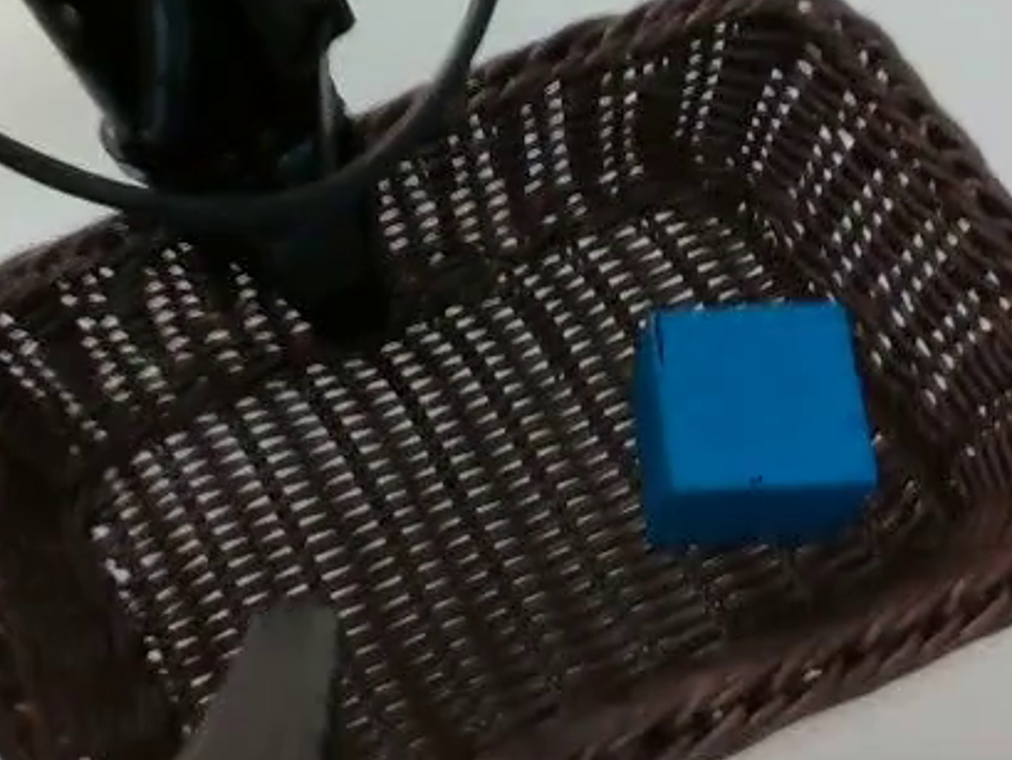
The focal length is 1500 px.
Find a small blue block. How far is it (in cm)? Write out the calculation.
Location: (753, 436)
Edges: (748, 308), (761, 540)
Span in pixels = sqrt((761 - 748)**2 + (540 - 308)**2) = 232 px
True span ~ 7.8 cm
Depth = focal length * true span / span in pixels = 1500 * 7.8 / 232 = 50.4 cm
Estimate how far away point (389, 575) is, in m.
0.52
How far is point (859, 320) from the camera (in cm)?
55.4
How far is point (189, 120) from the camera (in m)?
0.38
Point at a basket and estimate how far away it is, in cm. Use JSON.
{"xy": [147, 461], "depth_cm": 54.7}
